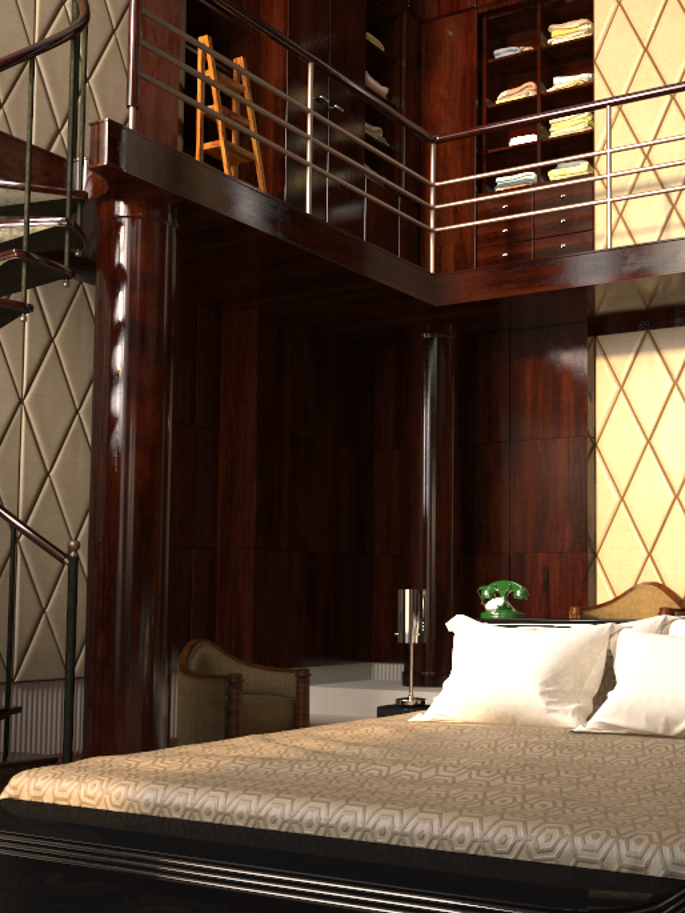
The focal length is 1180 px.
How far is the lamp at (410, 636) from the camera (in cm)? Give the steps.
Endpoints: (412, 588), (411, 708)
Real size: about 40.5 cm
Size in the image = sqrt((412 - 411)^2 + (708 - 588)^2) = 120 px
Distance from the camera = focal length * real size / size in the image = 1180 * 40.5 / 120 = 398.2 cm
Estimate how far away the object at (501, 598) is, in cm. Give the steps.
Endpoints: (478, 594), (528, 594)
Real size: about 17.2 cm
Size in the image = 528 - 478 = 50 px
Distance from the camera = focal length * real size / size in the image = 1180 * 17.2 / 50 = 405.9 cm
